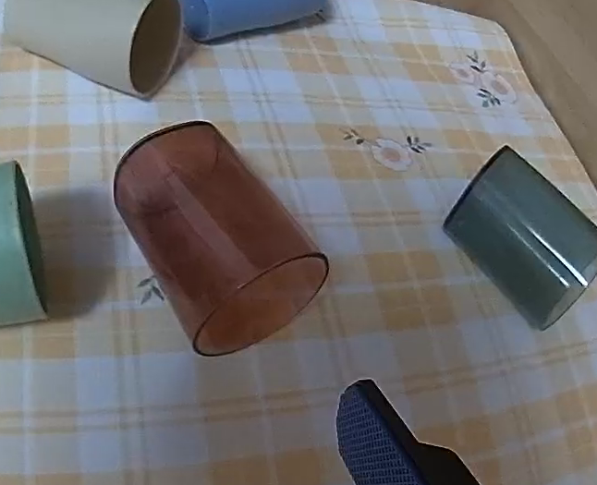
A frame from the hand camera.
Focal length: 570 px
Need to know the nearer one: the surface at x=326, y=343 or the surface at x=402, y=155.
the surface at x=326, y=343
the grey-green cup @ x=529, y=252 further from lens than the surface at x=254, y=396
yep
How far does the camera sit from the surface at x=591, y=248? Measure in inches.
11.9 inches
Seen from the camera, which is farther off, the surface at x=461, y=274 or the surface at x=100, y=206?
the surface at x=461, y=274
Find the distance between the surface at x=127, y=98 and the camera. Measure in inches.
13.7 inches
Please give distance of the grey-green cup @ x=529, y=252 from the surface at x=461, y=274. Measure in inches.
1.9 inches
